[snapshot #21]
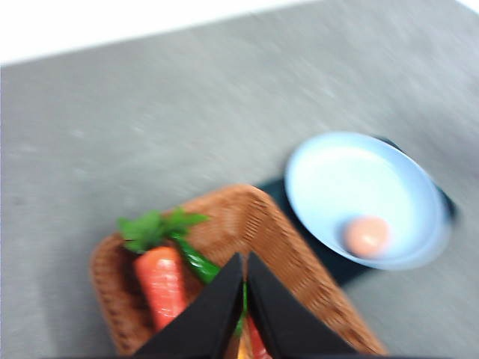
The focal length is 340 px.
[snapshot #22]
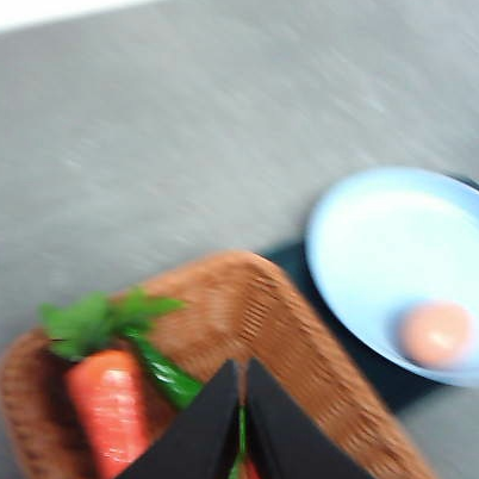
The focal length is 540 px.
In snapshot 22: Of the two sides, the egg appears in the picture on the right.
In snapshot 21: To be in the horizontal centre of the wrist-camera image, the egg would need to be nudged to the left.
